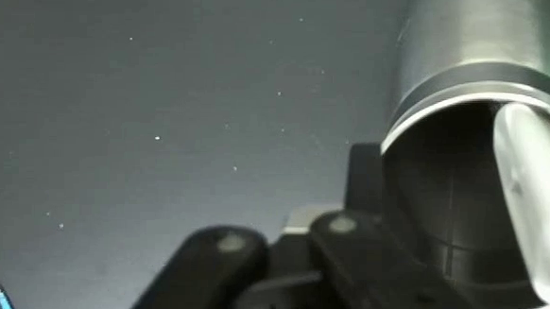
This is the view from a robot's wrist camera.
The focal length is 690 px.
the surface at [23, 38] depth from viewpoint:
0.51 meters
the surface at [118, 60] depth (from camera):
0.50 meters
Euclidean distance the surface at [23, 38] to the surface at [127, 55]:
0.08 meters
the surface at [20, 266] distance from lens:
0.61 meters
the surface at [214, 241] depth (from camera):
0.12 meters
the surface at [20, 305] depth value:
0.63 meters
